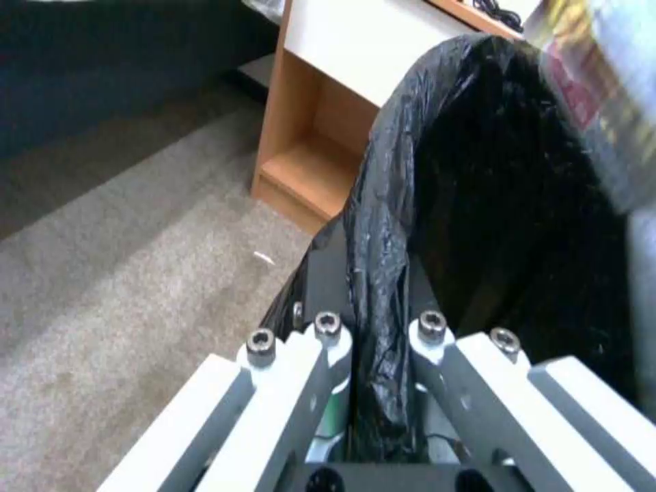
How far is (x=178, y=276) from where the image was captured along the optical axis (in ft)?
1.94

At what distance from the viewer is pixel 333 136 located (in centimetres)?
99.2

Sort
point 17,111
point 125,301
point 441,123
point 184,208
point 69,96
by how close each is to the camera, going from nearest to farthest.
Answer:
point 441,123 < point 17,111 < point 69,96 < point 125,301 < point 184,208

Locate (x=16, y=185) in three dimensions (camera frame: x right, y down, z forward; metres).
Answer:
(-0.555, -0.079, 0.589)

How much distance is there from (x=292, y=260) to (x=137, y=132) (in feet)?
1.50

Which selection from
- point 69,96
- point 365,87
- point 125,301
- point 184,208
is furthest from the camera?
point 184,208

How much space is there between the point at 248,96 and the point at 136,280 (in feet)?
2.30

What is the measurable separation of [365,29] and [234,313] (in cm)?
43.8

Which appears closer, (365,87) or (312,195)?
(365,87)

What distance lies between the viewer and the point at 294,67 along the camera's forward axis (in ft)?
2.35

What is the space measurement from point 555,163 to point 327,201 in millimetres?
618

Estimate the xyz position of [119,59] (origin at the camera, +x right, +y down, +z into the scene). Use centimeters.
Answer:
(-28.1, -18.9, 44.8)

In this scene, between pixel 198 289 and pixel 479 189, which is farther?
pixel 198 289

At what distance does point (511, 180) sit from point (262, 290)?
517mm

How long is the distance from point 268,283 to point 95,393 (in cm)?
30.6

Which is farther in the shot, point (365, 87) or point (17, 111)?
point (365, 87)

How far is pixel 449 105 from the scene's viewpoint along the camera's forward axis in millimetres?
142

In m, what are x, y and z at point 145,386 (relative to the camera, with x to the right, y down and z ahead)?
(-0.256, 0.150, 0.465)

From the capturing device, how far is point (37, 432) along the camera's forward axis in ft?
1.29

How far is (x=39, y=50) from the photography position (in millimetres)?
353

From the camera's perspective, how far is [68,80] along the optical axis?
15.55 inches

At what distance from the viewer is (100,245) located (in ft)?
1.89

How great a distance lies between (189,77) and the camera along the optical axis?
1.975 ft
